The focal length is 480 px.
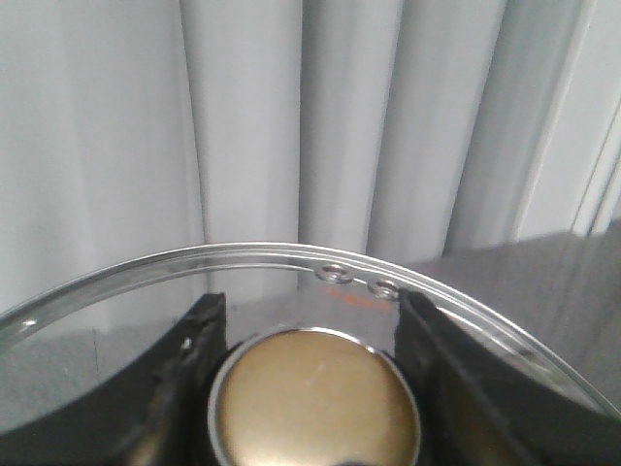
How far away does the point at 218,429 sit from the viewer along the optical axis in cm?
7.6

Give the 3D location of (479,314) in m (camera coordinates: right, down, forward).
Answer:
(0.072, 0.043, 0.206)

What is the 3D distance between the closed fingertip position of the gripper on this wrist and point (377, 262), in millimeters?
112

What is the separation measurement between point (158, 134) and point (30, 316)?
0.892 ft

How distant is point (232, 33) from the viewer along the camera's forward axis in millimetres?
399

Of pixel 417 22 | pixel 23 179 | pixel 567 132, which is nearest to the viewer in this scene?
pixel 23 179

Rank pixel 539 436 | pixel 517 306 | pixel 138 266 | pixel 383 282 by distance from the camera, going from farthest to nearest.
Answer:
pixel 517 306 → pixel 383 282 → pixel 138 266 → pixel 539 436

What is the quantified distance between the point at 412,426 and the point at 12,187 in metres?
0.400

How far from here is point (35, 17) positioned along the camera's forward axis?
1.098 ft

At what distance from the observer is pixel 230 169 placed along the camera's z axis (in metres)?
0.451

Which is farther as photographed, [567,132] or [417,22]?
[567,132]

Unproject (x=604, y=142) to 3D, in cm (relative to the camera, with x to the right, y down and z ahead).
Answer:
(41.0, -10.0, 67.7)

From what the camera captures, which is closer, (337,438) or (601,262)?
(337,438)

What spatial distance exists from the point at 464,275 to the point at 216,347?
0.561 m

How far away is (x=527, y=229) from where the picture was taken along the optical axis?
2.297ft

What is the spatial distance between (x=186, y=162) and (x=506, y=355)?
0.311m

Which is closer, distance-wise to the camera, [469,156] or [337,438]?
[337,438]

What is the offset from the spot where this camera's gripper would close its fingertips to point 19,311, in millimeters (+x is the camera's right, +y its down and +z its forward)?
(-89, -3, 31)

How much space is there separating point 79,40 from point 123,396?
0.343 metres

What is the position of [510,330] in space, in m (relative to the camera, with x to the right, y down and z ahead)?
(0.083, 0.049, 0.200)

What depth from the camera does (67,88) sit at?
36.0cm

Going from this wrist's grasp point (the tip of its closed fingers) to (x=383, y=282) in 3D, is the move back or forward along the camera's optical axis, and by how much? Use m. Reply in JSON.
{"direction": "forward", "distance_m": 0.097}

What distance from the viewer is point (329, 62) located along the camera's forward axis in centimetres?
47.1

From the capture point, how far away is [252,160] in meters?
0.454

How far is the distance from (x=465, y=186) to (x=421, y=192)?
0.074 m

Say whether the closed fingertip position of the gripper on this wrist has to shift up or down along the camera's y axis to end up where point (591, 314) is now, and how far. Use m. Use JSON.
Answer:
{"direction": "down", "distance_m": 0.085}

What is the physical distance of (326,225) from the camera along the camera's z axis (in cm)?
55.5
